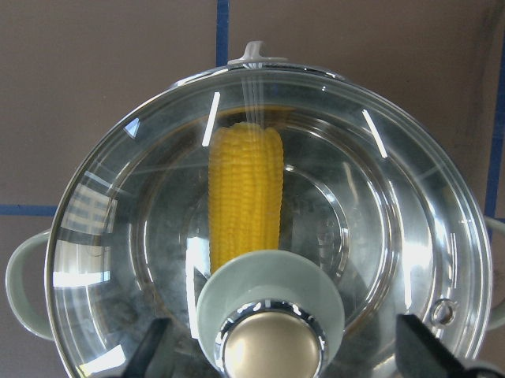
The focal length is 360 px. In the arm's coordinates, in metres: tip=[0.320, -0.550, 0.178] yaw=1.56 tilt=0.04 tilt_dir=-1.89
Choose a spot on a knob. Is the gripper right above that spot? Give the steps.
Knob: at (272, 346)
Where the gripper would land: (282, 323)
Gap right in the picture ≈ -0.004 m
Gap up in the picture ≈ 0.000 m
Picture right, in the arm's axes = (cos(yaw), sin(yaw)) = (cos(1.56), sin(1.56)) = (0.011, 1.000)
Picture up, in the arm's axes = (-sin(yaw), cos(yaw)) = (-1.000, 0.011)
Move = gap right · picture right + gap up · picture up = -0.004 · (0.011, 1.000) + 0.000 · (-1.000, 0.011) = (0.000, -0.004) m
Goal = tip + move = (0.320, -0.550) + (0.000, -0.004) = (0.320, -0.554) m
Length of the move = √(0.000² + (-0.004)²) = 0.004 m
Lined up (within 0.02 m)? 0.004 < 0.02, so yes
